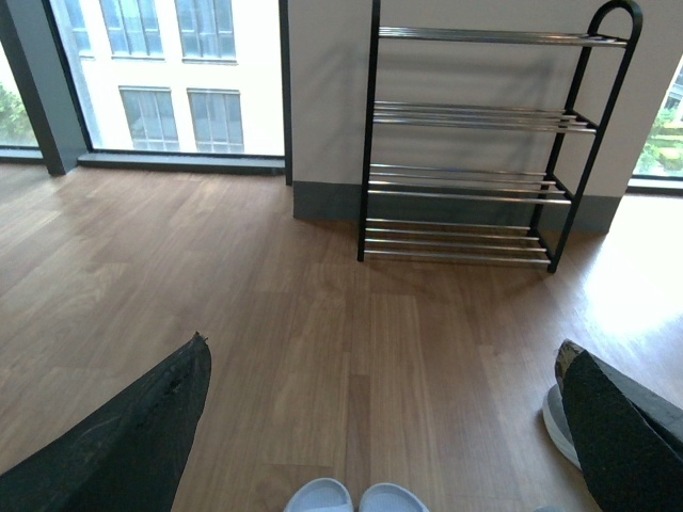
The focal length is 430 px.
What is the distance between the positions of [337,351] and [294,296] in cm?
18.9

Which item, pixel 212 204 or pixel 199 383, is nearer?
pixel 199 383

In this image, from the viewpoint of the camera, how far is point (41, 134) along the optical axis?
1502mm

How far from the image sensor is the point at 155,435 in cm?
7.6

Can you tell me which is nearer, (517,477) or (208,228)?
(517,477)

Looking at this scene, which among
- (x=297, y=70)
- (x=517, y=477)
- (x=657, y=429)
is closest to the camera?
(x=657, y=429)

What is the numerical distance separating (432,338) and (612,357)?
32.5 centimetres

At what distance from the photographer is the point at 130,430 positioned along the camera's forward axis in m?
0.070

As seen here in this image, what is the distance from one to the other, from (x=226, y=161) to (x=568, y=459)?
1411 millimetres

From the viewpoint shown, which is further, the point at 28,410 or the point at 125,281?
the point at 125,281

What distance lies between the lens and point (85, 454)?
6.4 centimetres

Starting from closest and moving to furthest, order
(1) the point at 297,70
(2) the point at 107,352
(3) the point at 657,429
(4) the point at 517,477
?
(3) the point at 657,429
(4) the point at 517,477
(2) the point at 107,352
(1) the point at 297,70

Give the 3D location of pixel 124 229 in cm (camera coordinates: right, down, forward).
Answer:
(-60.6, -9.3, 118.4)

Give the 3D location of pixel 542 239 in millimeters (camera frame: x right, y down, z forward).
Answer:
(519, -61, 1095)

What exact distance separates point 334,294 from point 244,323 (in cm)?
19.9

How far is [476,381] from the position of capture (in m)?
0.726

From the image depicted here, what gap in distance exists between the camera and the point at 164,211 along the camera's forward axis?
1.271 m

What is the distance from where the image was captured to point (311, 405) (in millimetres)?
682

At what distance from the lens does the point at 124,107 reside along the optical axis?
1.664 meters

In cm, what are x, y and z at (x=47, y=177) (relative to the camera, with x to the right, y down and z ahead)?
(-105.7, -30.7, 151.8)

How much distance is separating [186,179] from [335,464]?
3.858 feet

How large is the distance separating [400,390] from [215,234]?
2.262ft

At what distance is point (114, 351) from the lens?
0.775 meters
